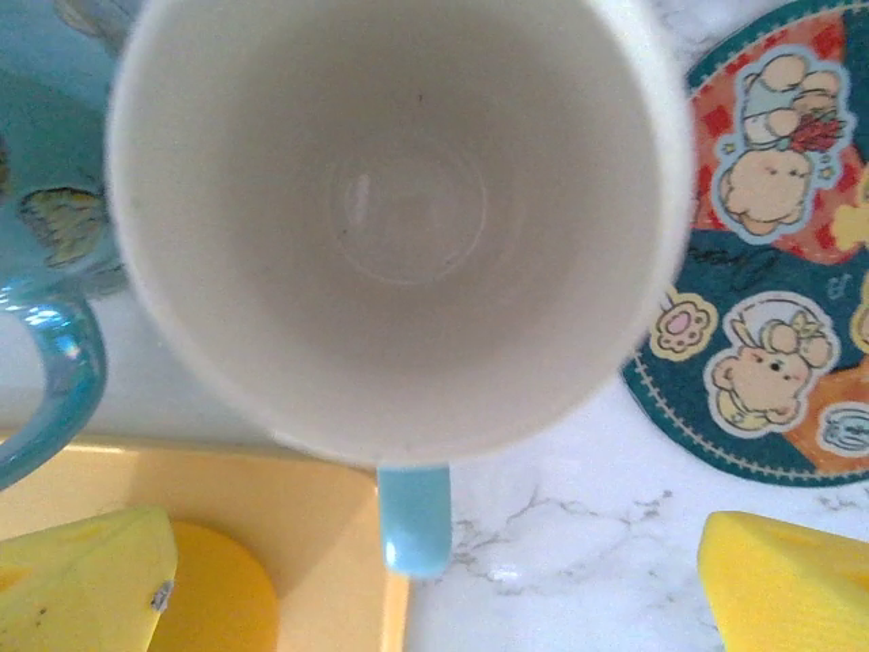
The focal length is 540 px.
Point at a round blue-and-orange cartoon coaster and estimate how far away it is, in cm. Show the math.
Location: (750, 372)
Opposite edges: (746, 29), (746, 476)
Apparent size = 476 - 29 = 447 px
Real size ≈ 16.3 cm
Distance = focal length · real size / apparent size = 540 · 16.3 / 447 = 19.7 cm
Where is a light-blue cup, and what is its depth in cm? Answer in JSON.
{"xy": [59, 257], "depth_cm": 12.9}
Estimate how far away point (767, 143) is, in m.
0.185
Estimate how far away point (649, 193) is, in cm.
7.8
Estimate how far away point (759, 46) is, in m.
0.178
